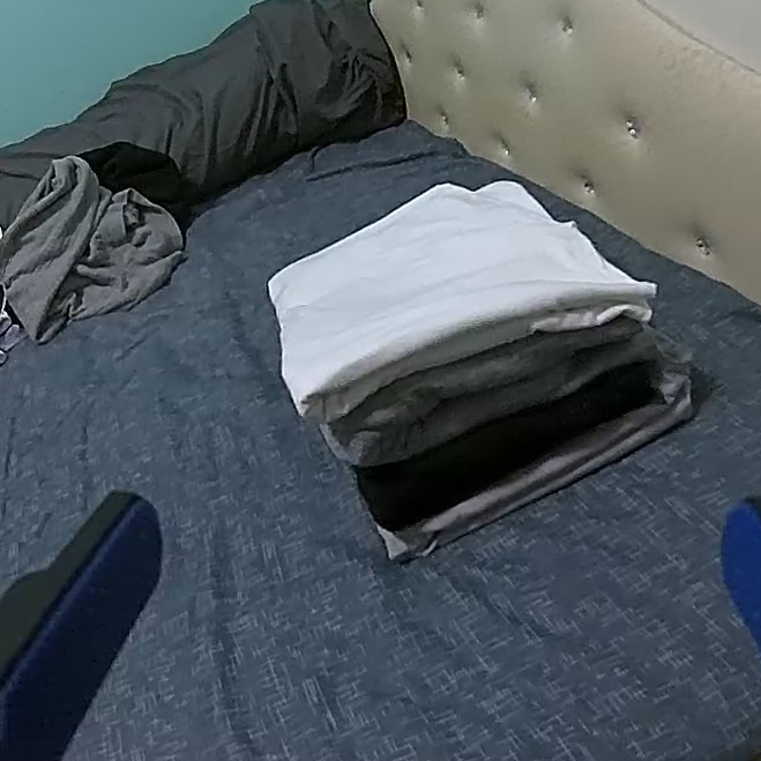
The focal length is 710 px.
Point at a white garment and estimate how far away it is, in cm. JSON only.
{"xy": [523, 263], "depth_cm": 49.9}
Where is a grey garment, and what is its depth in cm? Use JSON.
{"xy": [81, 253], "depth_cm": 95.1}
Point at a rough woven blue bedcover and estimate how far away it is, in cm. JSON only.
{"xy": [325, 738], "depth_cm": 35.4}
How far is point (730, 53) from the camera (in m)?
0.523
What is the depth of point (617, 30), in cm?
62.5
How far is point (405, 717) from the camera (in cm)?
35.8
